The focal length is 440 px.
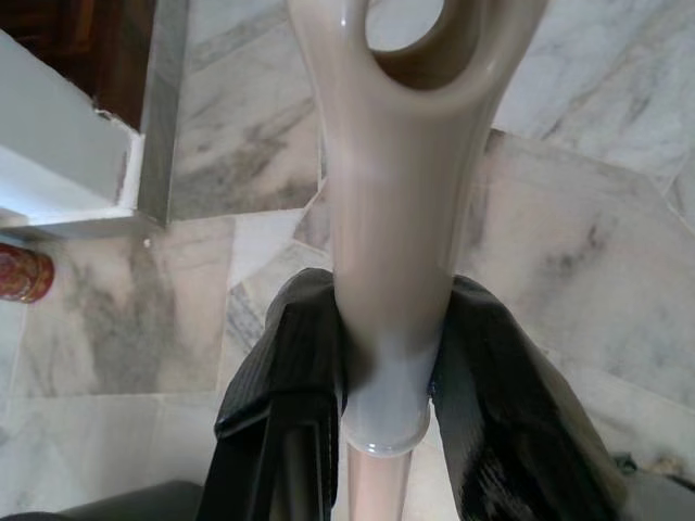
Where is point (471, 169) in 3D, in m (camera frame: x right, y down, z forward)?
(0.017, -0.013, 0.064)

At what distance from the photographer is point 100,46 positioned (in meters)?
0.765

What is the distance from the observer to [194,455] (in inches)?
29.31

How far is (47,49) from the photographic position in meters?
0.776

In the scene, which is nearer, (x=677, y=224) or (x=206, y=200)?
(x=677, y=224)

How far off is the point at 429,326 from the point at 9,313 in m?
1.100

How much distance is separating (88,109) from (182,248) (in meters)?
0.279

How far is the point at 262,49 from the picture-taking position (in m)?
0.907

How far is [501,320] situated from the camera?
7.3 centimetres

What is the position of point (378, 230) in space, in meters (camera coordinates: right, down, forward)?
(0.004, -0.005, 0.064)

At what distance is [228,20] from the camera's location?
94.6cm

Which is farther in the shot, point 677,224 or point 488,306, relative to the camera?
point 677,224

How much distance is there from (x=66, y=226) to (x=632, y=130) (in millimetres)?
1019

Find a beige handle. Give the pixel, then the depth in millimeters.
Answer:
[401, 197], 60 millimeters

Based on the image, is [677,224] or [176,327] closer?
[677,224]

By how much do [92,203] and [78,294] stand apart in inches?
9.45

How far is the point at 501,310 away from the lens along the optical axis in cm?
7.5

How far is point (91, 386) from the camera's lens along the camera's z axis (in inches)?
32.38
